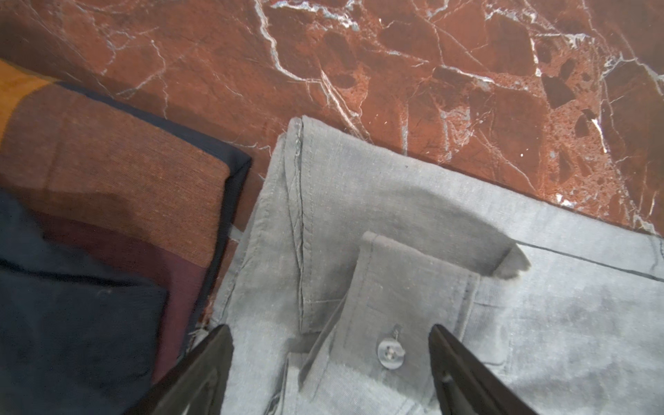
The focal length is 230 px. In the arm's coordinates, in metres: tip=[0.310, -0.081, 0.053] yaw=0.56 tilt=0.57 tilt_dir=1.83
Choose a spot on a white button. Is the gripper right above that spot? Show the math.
White button: pixel (390, 352)
Spot straight below the gripper: (316, 310)
Offset right in the picture ~ 0.027 m
Offset up in the picture ~ -0.006 m
Picture right, in the arm's axes = (cos(yaw), sin(yaw)) = (cos(0.56), sin(0.56)) = (0.847, 0.531)
Picture up, in the arm's axes = (-sin(yaw), cos(yaw)) = (-0.531, 0.847)
Move = offset right * picture right + offset up * picture up = 0.027 * (0.847, 0.531) + (-0.006) * (-0.531, 0.847) = (0.026, 0.009) m
New position = tip + move = (0.310, -0.081) + (0.026, 0.009) = (0.336, -0.072) m
Distance to move = sqrt(0.026**2 + 0.009**2) = 0.028 m
Lined up (within 0.02 m)? 0.028 >= 0.02, so no
